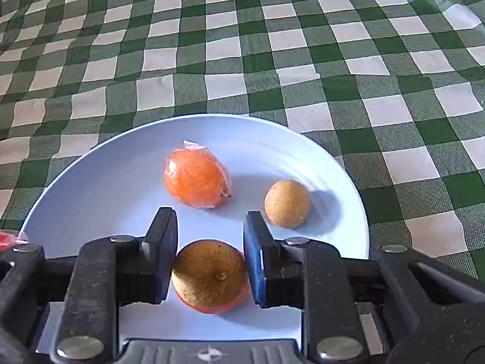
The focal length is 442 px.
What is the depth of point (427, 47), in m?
0.367
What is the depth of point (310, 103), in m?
0.337
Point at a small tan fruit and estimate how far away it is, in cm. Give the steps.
Position in the image: (287, 203)
Edge pixels: (284, 228), (291, 179)
Span in pixels = √((291 − 284)² + (228 − 179)²) = 49 px
Real span ≈ 2.8 cm
Depth = focal length × real span ÷ span in pixels = 442 × 2.8 ÷ 49 = 25.3 cm
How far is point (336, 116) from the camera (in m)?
0.321
